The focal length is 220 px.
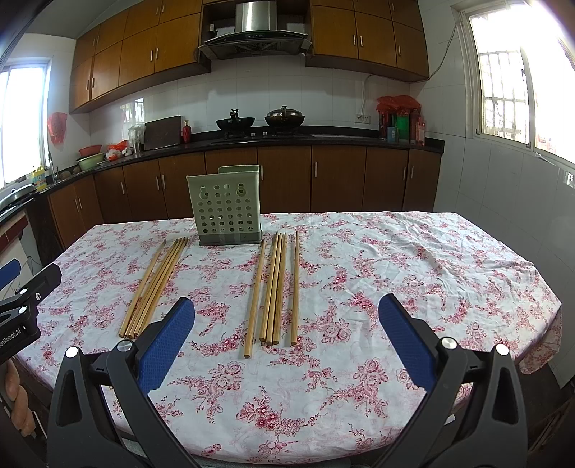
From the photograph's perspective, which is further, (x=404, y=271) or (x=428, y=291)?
(x=404, y=271)

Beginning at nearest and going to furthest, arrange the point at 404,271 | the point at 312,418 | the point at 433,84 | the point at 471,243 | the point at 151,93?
the point at 312,418 < the point at 404,271 < the point at 471,243 < the point at 433,84 < the point at 151,93

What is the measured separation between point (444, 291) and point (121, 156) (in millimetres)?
2635

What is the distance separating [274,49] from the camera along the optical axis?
144.7 centimetres

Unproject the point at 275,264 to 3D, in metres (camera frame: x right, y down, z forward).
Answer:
(-0.020, 0.051, 0.371)

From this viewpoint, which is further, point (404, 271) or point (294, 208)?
point (294, 208)

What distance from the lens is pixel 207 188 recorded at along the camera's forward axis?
1.245ft

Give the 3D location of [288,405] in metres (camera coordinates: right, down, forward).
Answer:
(0.001, 0.161, 0.164)

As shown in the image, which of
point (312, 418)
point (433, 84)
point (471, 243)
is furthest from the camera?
point (433, 84)

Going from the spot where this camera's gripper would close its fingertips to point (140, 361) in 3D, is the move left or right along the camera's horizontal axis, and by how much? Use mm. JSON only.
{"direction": "left", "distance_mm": 53}

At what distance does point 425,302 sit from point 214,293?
1.023ft

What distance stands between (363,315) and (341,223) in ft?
0.98

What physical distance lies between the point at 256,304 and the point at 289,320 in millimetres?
52

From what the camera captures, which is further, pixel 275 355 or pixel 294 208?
pixel 294 208

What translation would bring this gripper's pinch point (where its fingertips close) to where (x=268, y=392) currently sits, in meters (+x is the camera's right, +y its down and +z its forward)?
(-0.019, 0.118, 0.048)

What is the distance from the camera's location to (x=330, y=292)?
1.022ft

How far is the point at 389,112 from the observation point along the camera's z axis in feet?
5.73

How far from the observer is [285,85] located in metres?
1.75

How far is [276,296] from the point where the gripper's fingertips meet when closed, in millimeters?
182

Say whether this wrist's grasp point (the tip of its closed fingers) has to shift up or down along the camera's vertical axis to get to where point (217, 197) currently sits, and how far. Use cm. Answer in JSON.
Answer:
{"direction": "up", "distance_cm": 10.3}

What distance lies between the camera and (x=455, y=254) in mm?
377

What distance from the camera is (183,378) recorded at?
7.09 inches

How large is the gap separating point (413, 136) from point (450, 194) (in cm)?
65.0

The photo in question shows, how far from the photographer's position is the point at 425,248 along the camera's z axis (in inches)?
15.55

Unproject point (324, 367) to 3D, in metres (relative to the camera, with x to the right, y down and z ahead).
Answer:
(0.040, 0.141, 0.203)

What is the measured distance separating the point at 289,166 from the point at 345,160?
1.365 ft

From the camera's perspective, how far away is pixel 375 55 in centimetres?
132.2
